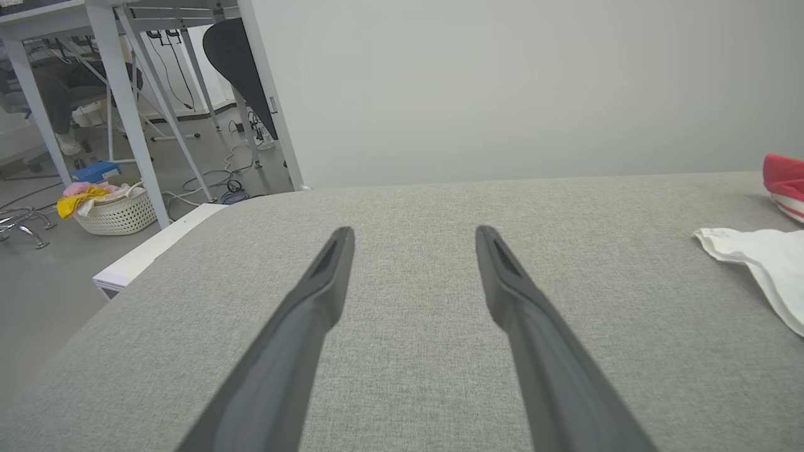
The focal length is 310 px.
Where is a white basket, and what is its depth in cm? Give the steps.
Pixel: (118, 217)
Edge pixels: (108, 201), (123, 235)
Size in the image = √((123 - 108)² + (235 - 201)²) = 37 px
Physical size ≈ 13.5 cm
Distance from the camera = focal length × physical size / size in the image = 310 × 13.5 / 37 = 113.1 cm
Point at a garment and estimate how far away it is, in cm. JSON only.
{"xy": [227, 49], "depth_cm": 113.4}
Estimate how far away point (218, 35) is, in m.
1.119
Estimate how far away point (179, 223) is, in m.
0.819
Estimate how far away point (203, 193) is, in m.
1.386
